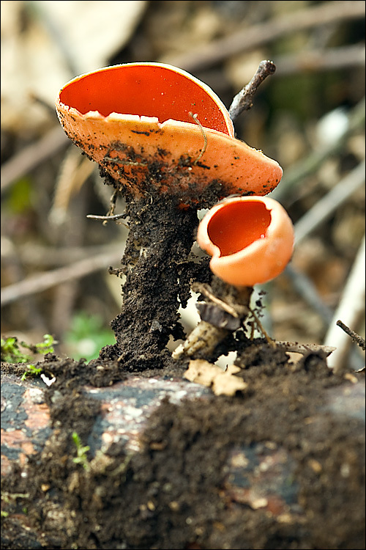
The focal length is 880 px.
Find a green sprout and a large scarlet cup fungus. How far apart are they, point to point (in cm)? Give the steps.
Green sprout: pixel (80, 452), depth ≈ 15.9 cm
Large scarlet cup fungus: pixel (159, 183), depth ≈ 18.0 cm
Difference in the image plane ≈ 5.2 cm
Depth difference = 18.0 - 15.9 = 2.1 cm
Distance = √(difference in the image plane² + depth difference²) = √(5.2² + 2.1²) = 5.6 cm
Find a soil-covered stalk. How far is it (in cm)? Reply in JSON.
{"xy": [154, 281], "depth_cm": 18.6}
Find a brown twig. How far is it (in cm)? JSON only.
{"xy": [250, 89], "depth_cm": 20.2}
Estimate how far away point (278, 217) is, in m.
0.160
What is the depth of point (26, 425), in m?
0.164
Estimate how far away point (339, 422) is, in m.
0.154
